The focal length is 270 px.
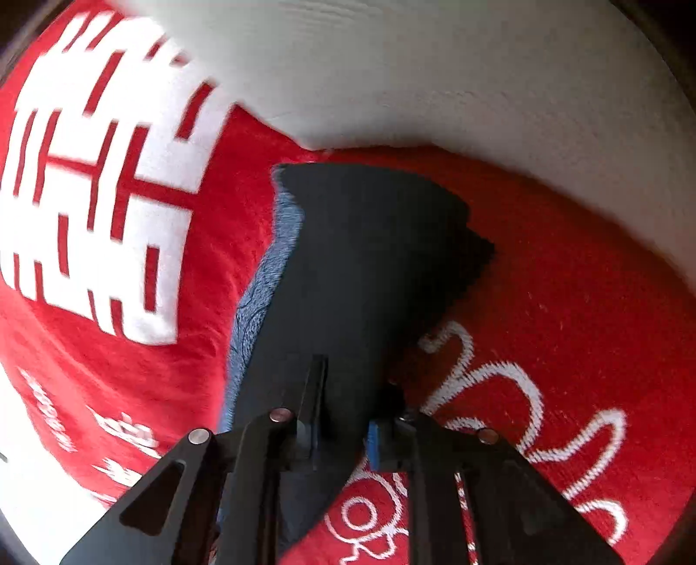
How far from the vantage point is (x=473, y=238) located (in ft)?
0.300

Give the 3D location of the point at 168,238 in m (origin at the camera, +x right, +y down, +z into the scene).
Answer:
(-0.177, -0.057, 0.228)

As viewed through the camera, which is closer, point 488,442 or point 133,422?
point 488,442

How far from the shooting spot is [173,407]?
1.152 feet

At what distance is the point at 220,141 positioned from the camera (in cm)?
20.0

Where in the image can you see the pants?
(361, 261)

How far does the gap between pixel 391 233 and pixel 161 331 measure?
0.309m

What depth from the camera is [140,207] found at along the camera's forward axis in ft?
0.645

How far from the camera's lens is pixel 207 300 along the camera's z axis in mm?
285

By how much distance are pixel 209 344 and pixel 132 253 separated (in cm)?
15.5

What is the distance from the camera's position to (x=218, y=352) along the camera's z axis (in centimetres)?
30.2

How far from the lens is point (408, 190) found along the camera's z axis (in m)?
0.095

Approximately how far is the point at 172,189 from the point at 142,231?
2.14 inches

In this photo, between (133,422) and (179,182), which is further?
(133,422)

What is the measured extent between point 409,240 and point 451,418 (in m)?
0.075

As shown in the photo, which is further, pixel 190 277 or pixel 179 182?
pixel 190 277

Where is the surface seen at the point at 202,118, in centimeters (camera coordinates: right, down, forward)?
(-12.7, -16.0, 18.0)

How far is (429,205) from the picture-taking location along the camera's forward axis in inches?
3.66
